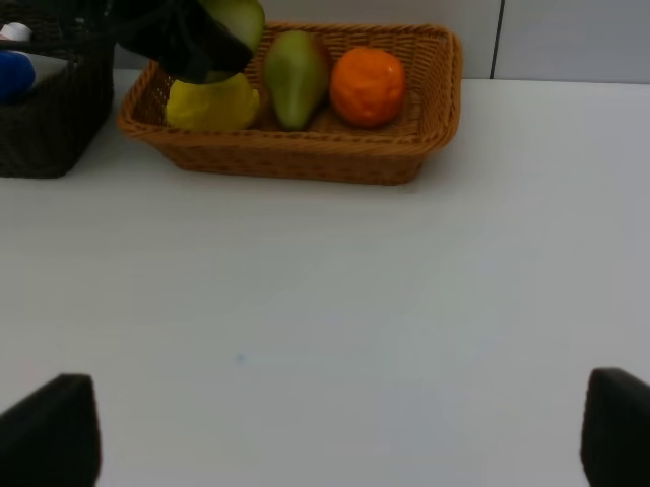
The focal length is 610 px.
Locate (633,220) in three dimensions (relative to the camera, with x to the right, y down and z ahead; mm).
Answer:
(256, -21, 511)

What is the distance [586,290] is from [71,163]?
482 millimetres

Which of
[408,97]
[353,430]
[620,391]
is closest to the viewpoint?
[620,391]

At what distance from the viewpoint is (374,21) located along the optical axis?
63.1 cm

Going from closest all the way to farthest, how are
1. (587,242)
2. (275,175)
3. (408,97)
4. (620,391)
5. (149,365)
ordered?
(620,391) → (149,365) → (587,242) → (275,175) → (408,97)

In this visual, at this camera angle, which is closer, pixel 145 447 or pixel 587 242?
pixel 145 447

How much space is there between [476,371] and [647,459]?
1.096 feet

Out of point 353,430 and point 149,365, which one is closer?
point 353,430

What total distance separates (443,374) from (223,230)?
229 millimetres

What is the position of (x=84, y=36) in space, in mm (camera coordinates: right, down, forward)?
(-163, -144, 423)

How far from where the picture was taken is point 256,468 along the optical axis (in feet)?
1.274

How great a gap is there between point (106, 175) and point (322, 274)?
25.6 cm

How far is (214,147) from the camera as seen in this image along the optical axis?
52.6 centimetres

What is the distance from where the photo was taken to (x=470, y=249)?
1.647ft

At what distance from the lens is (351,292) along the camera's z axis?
0.479m

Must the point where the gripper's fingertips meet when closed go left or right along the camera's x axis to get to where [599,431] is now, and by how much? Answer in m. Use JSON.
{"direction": "right", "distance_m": 0.046}

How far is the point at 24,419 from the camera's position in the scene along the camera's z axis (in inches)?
3.81

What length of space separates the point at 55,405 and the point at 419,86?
578 mm

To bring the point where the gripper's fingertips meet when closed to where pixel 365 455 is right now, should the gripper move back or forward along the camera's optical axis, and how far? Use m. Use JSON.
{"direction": "forward", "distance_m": 0.269}

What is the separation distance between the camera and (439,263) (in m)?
0.494

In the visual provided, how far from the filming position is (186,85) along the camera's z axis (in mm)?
556

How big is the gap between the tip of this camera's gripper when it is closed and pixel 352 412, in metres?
0.301

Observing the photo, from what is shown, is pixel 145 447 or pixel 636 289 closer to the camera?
pixel 145 447

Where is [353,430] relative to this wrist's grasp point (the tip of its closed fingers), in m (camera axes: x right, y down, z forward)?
(0.016, 0.090, 0.281)

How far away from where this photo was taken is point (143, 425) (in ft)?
1.360

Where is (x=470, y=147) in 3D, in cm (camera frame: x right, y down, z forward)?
(14.3, -9.6, 59.2)

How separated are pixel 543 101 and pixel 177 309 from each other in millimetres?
423
